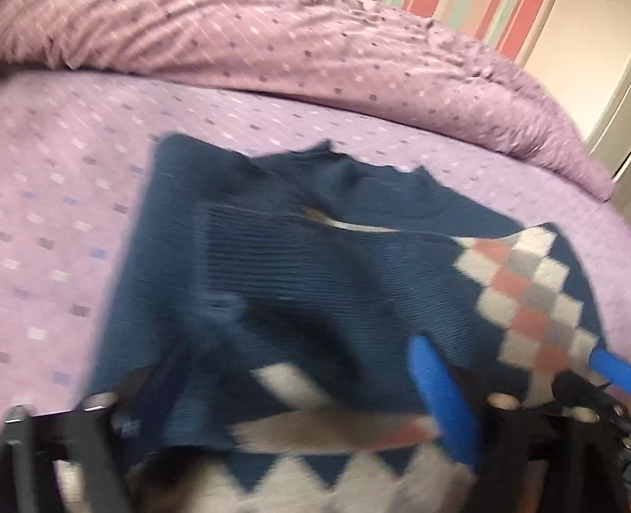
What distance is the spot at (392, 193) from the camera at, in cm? 30.5
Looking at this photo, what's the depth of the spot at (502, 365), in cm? 19.0
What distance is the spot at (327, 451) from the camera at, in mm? 144
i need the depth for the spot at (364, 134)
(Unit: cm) 40.2
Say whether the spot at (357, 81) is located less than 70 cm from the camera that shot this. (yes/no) Yes.
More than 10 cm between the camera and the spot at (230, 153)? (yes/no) Yes.
